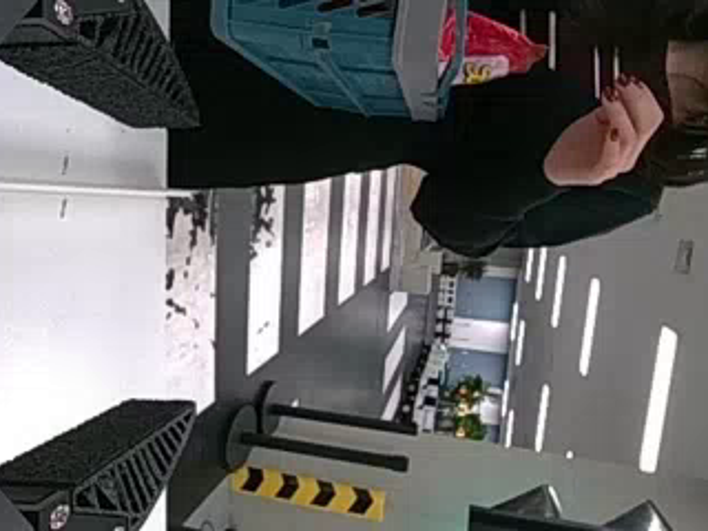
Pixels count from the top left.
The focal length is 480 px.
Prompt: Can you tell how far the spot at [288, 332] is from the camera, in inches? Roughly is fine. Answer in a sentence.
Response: In this image, the depth of the spot at [288, 332] is roughly 123 inches.

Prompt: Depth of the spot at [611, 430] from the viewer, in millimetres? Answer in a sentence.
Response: Seen from the camera, the spot at [611, 430] lies at a depth of 4836 millimetres.

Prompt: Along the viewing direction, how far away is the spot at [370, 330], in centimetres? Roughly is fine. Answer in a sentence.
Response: The range from the camera to the spot at [370, 330] is 570 centimetres.

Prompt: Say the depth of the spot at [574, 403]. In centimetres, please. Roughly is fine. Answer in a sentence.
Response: The spot at [574, 403] sits 649 centimetres from the camera.

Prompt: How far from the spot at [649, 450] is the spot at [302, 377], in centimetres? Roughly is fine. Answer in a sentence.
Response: Going straight from the spot at [302, 377] to the spot at [649, 450] covers 287 centimetres.

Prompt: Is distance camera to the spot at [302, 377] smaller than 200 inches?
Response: Yes.

